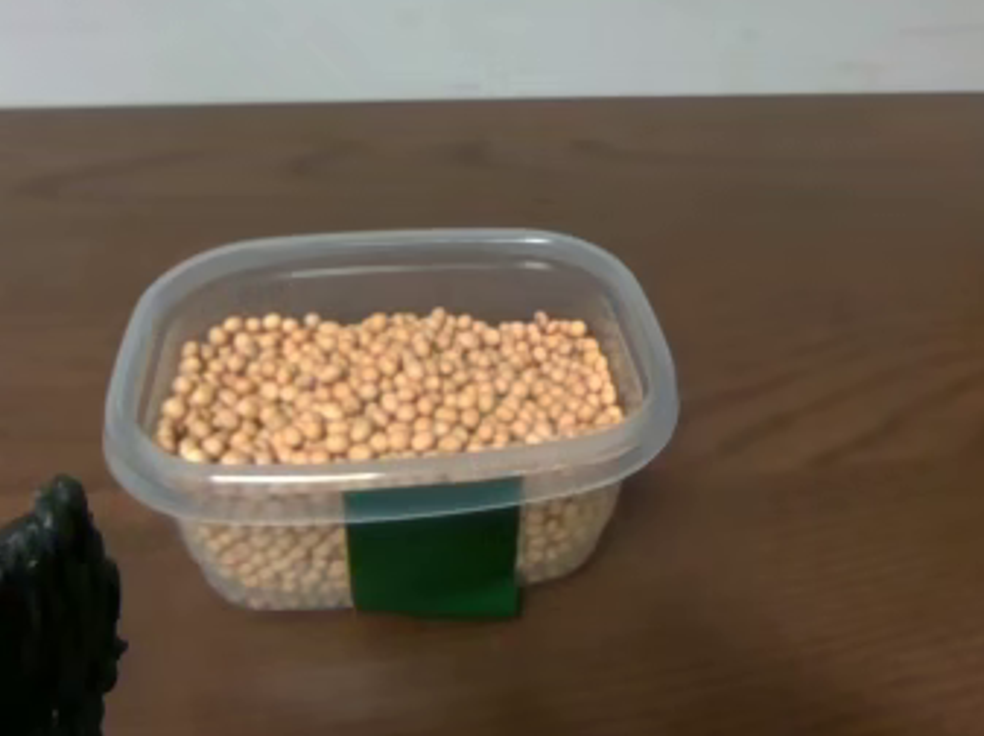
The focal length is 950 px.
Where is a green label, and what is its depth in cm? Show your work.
Pixel: (433, 565)
Edge pixels: (348, 549), (515, 549)
Apparent size = 515 - 348 = 167 px
Actual size ≈ 4.5 cm
Depth = focal length * actual size / apparent size = 950 * 4.5 / 167 = 25.6 cm
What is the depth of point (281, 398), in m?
0.271
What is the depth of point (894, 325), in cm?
42.2
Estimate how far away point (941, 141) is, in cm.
59.9
